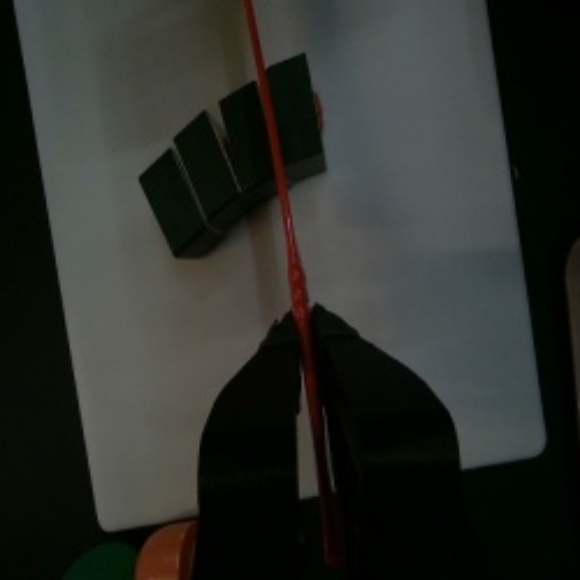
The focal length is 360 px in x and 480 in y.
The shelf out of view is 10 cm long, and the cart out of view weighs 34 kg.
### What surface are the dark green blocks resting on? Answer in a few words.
A white board

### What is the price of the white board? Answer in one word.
Unknown

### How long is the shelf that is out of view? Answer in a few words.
10 cm long

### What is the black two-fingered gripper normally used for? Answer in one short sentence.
It is used to grasp and hold objects.

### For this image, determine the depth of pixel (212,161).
about 17.1 centimeters

